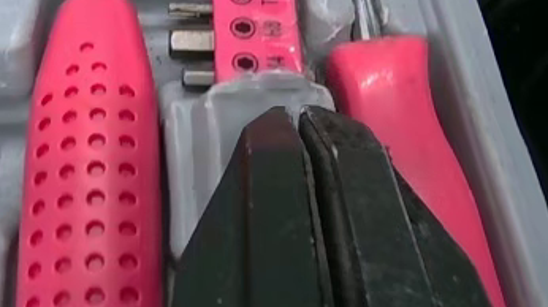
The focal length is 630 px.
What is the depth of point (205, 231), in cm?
7.7
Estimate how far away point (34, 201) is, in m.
0.096
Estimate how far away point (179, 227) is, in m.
0.100
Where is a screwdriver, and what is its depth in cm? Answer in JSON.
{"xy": [376, 75], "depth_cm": 11.4}
